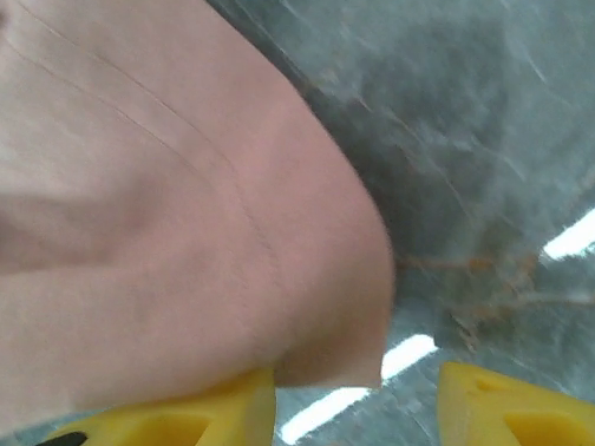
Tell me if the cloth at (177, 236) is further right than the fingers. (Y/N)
N
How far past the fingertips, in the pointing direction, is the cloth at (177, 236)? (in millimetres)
Something like 14 mm.
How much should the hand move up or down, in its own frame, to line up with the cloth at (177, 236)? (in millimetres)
You'd move 26 mm up.
